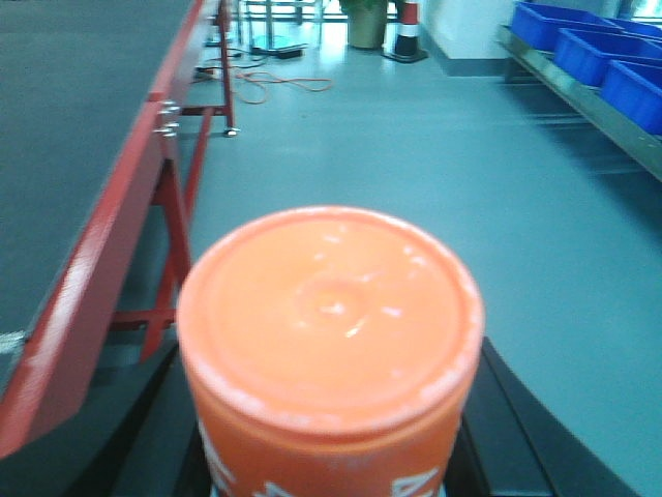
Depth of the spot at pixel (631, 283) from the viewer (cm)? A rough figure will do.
166
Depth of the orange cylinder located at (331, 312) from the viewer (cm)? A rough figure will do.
9
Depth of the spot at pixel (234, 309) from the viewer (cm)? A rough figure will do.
9
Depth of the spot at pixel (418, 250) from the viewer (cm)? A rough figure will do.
10
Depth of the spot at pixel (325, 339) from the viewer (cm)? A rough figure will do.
8
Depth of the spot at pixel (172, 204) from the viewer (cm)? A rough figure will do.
111
